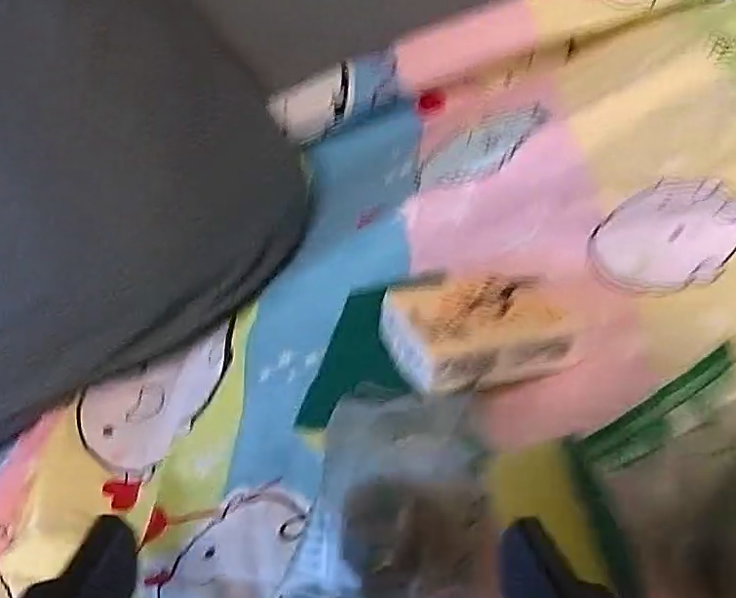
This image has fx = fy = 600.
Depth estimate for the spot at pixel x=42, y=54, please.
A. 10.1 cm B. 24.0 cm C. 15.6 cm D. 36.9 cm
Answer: D.
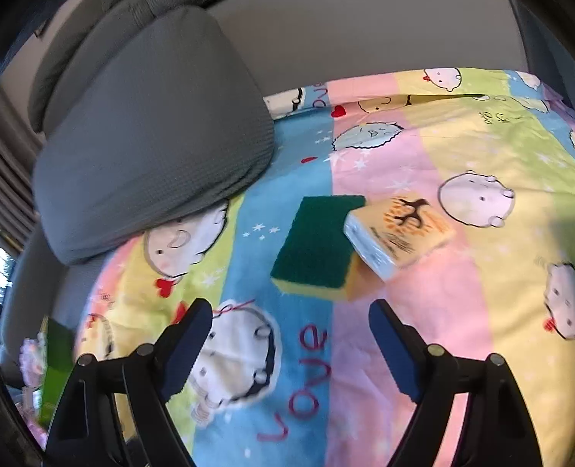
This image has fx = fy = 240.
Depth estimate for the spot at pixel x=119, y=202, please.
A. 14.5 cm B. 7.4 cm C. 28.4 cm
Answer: C.
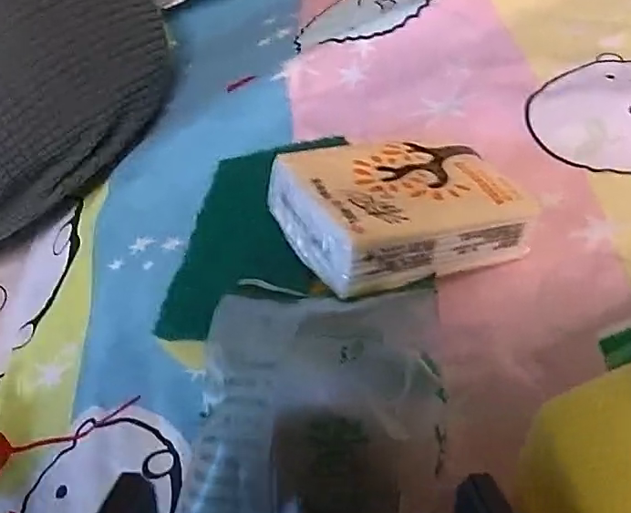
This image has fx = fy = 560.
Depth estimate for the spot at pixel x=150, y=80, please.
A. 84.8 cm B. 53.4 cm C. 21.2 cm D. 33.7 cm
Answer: D.
